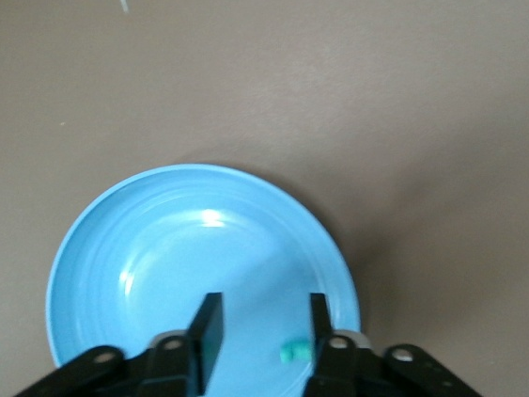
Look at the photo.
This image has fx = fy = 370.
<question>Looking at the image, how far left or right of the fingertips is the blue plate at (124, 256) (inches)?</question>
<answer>3.9 left</answer>
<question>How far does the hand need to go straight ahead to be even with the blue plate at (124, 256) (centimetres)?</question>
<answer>7.8</answer>
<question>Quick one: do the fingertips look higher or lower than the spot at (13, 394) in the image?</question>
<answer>higher</answer>
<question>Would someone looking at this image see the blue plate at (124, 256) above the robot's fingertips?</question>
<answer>yes</answer>
